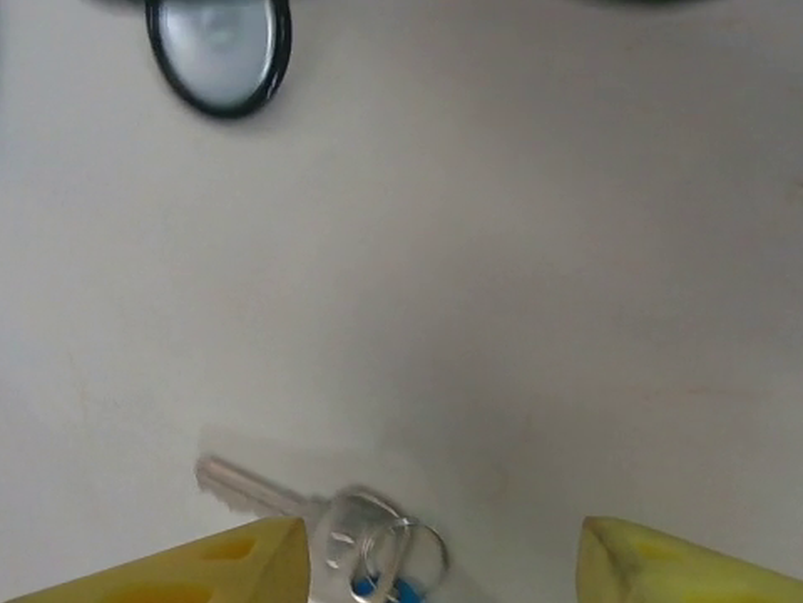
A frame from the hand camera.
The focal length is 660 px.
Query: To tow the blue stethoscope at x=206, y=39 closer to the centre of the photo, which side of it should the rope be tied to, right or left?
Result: right
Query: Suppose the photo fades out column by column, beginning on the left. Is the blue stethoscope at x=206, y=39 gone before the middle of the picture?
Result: yes
